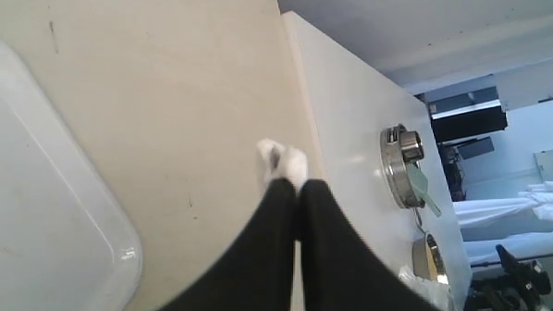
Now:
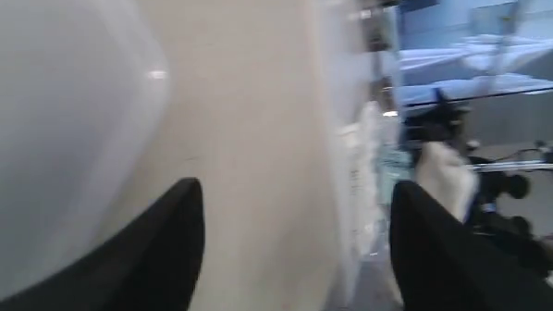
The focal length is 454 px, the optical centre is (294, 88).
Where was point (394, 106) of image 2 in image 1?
[444, 270]
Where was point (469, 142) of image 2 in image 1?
out of view
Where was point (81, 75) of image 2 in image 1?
[51, 259]
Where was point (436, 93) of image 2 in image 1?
[500, 252]
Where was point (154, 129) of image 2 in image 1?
[126, 308]
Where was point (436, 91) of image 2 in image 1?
[499, 249]
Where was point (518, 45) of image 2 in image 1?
out of view
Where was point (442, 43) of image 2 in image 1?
[507, 191]
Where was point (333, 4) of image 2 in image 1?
[352, 163]
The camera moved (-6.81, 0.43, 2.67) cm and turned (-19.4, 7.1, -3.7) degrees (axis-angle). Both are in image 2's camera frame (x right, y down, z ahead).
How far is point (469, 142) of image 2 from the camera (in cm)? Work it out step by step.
In image 1: out of view, so can't triangulate
Depth ~ 137.9 cm
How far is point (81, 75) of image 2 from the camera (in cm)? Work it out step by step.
In image 1: (51, 259)
Lens distortion: small
Without the rotation = (51, 259) rotated by (19.4, -7.1, 3.7) degrees = (-15, 87)
Disparity in x = -15 - 81 = -96 px
Pixels from centre = -15 - 294 = -309 px
Depth = (focal length * move right - pixels from centre * move ahead) / disparity = (454 * (-6.81) - (-309) * 2.67) / (-96) = (-3091.74 - (-825.03)) / (-96) = -2266.71 / (-96) = 23.6 cm
